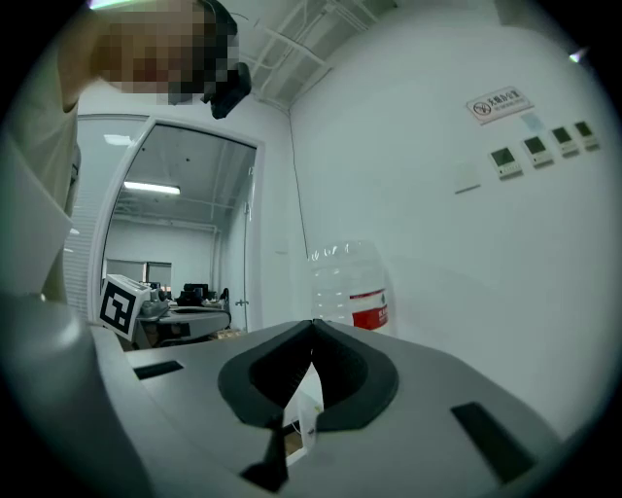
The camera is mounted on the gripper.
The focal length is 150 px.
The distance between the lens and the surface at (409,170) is 17.7 inches.
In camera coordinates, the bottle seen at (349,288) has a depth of 14.5 inches.
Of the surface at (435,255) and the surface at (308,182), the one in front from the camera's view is the surface at (435,255).
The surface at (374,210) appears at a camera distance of 22.3 inches.
